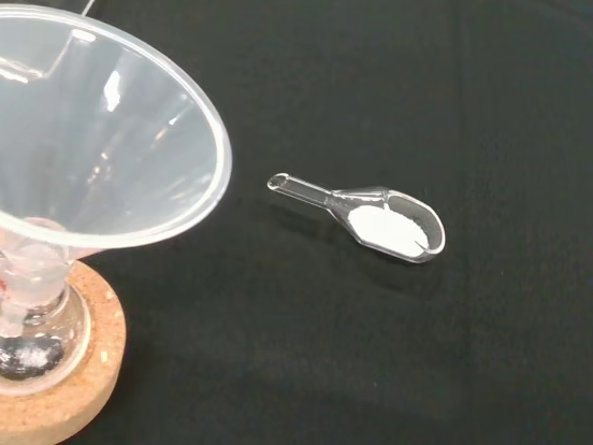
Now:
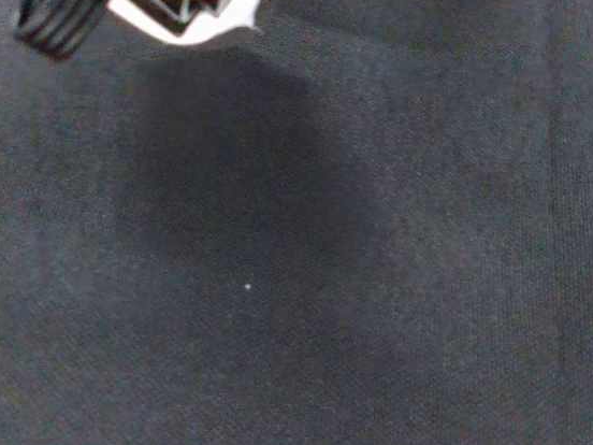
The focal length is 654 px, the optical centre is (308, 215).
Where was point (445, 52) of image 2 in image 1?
[434, 296]
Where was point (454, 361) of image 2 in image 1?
[442, 412]
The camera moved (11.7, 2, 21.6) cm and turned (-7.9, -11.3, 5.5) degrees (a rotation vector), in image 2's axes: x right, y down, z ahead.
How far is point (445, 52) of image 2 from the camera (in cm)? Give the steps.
In image 1: (434, 296)
Lens distortion: small
Corrected for the turn = (434, 296) rotated by (7.9, 11.3, -5.5) degrees = (577, 188)
Parallax in y = 188 − 52 = 136 px
Pixels from centre = 188 − 215 = -27 px
Depth = (focal length × move down − pixels from centre × move ahead) ÷ parallax = (654 × 2 − (-27) × 21.6) ÷ 136 = (1308 − (-583.2)) ÷ 136 = 1891.2 ÷ 136 = 13.9 cm
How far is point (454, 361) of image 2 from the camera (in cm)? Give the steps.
In image 1: (442, 412)
Lens distortion: small
Corrected for the turn = (442, 412) rotated by (7.9, 11.3, -5.5) degrees = (592, 306)
Parallax in x = 592 − 454 = 138 px
Pixels from centre = 592 − 308 = 284 px
Depth = (focal length × move right − pixels from centre × move ahead) ÷ parallax = (654 × 11.7 − 284 × 21.6) ÷ 138 = (7651.8 − 6134.4) ÷ 138 = 1517.4 ÷ 138 = 11.0 cm
